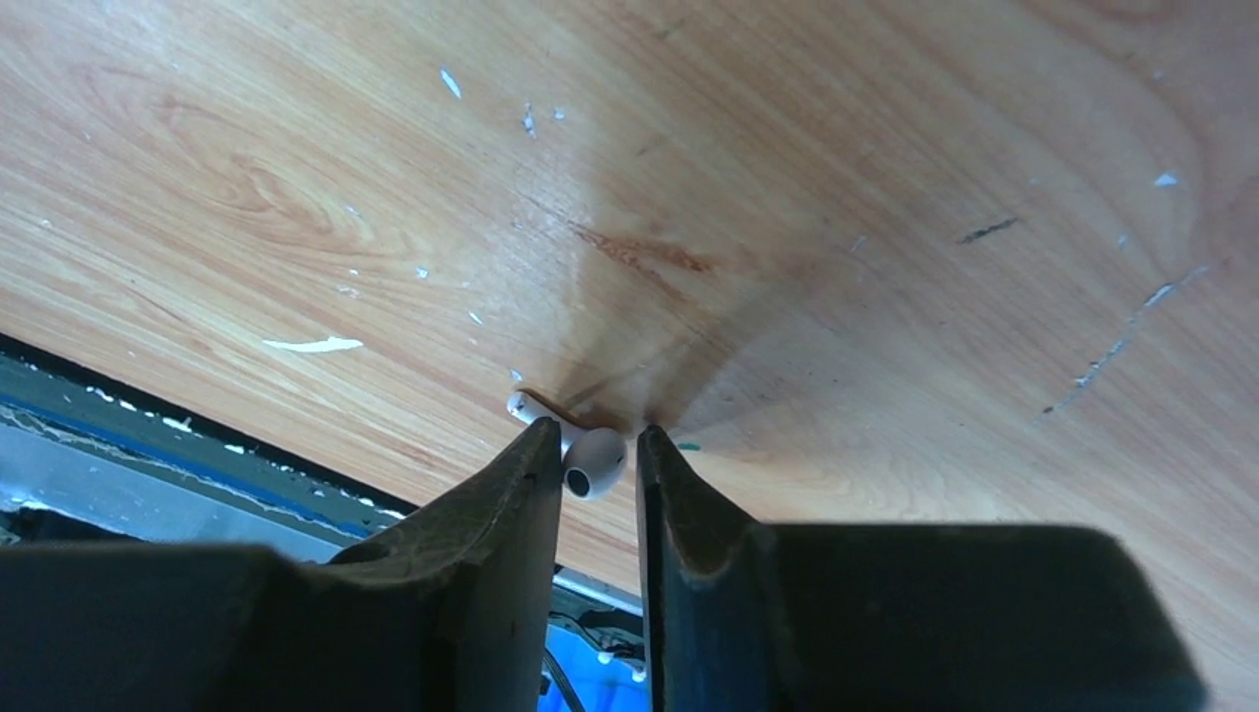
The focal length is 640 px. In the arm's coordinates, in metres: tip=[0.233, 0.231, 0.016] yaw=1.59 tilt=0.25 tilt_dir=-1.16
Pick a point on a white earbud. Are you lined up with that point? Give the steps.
White earbud: pixel (591, 448)
Where the gripper would land: (597, 429)
Error right in the image ≈ 0.000 m
Error up in the image ≈ -0.002 m
Image right, in the arm's axes = (cos(yaw), sin(yaw)) = (cos(1.59), sin(1.59)) = (-0.019, 1.000)
Image up, in the arm's axes = (-sin(yaw), cos(yaw)) = (-1.000, -0.019)
Move = error right × image right + error up × image up = 0.000 × (-0.019, 1.000) + (-0.002) × (-1.000, -0.019) = (0.002, 0.000) m
New position = tip + move = (0.233, 0.231) + (0.002, 0.000) = (0.235, 0.231) m
Distance to move = √(0.002² + 0.000²) = 0.002 m
Lined up (within 0.02 m)? 0.002 < 0.02, so yes
